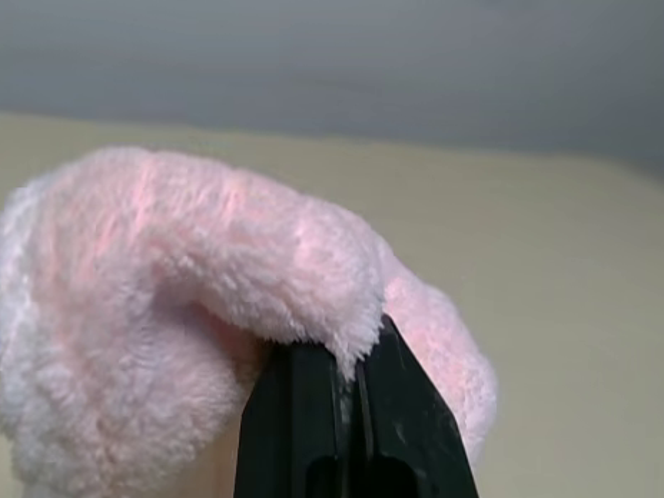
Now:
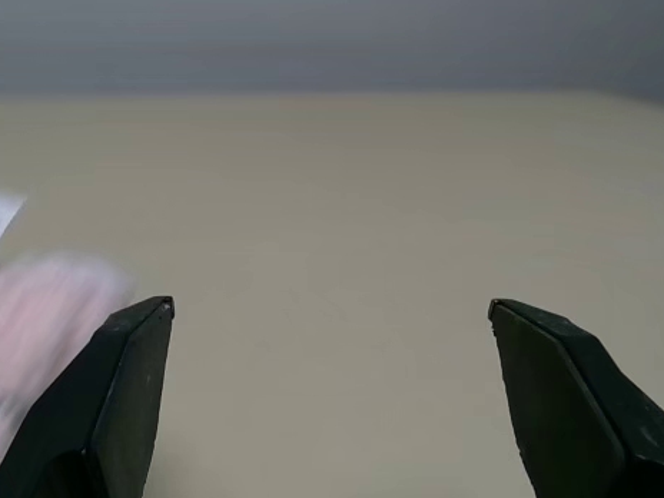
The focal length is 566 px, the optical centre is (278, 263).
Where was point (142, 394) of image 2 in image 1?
on the gripper
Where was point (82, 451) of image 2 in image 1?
on the gripper
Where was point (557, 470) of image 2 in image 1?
on the gripper
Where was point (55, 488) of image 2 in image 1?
on the gripper
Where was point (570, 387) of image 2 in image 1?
on the gripper
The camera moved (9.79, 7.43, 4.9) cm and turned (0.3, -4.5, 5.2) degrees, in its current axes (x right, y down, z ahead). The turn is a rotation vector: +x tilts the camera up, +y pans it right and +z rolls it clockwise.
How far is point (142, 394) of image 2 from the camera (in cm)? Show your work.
In image 1: it moves with the camera, so can't triangulate
Estimated depth ≈ 10.2 cm
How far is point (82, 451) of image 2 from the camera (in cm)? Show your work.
In image 1: it moves with the camera, so can't triangulate
Estimated depth ≈ 7.6 cm
